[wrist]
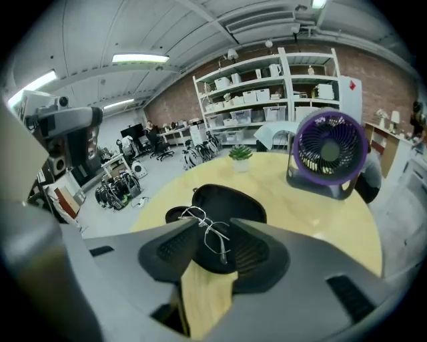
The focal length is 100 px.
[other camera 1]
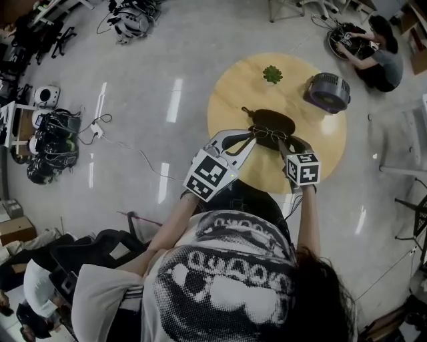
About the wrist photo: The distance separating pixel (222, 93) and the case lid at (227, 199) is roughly 2.76 m.
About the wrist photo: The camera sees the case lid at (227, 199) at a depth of 0.20 m.
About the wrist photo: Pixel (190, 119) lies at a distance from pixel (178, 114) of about 0.66 m.
